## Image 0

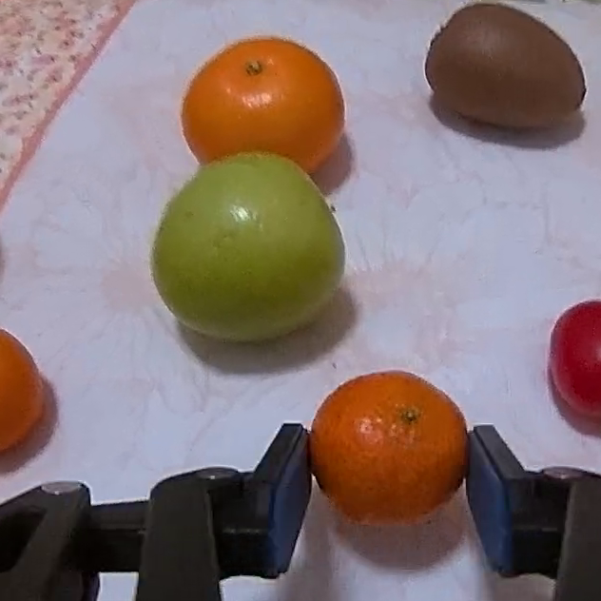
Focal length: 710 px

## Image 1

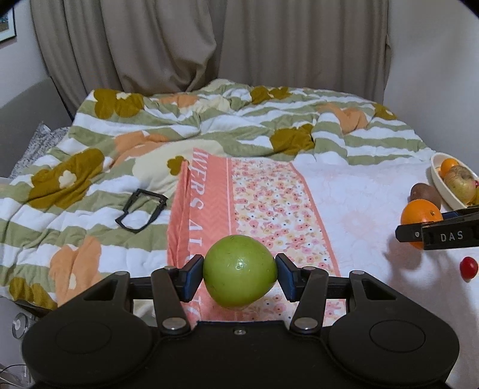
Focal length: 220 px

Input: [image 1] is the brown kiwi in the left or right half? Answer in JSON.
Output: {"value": "right"}
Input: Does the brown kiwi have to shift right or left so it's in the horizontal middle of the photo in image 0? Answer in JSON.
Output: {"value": "left"}
